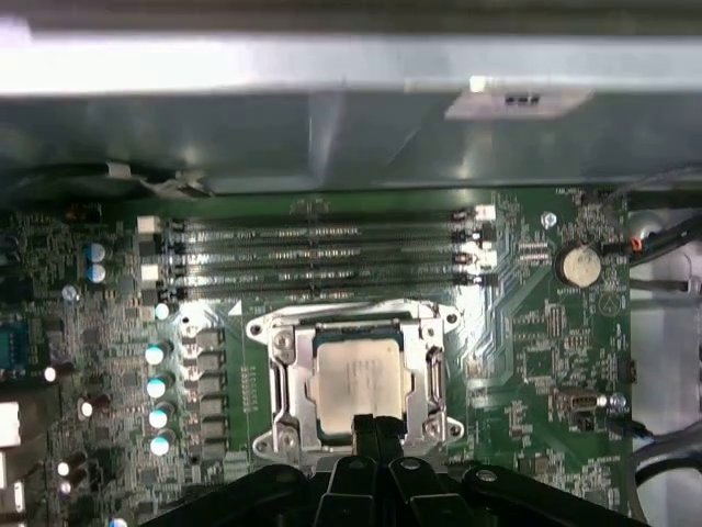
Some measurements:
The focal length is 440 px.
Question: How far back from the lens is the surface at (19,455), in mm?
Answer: 177 millimeters.

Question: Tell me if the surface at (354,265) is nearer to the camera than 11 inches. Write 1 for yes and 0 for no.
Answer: 1

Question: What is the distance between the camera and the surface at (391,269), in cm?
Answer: 20.9 centimeters.

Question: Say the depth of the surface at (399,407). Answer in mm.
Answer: 205 millimeters.

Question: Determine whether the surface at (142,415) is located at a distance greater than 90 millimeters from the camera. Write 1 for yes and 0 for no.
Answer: 1

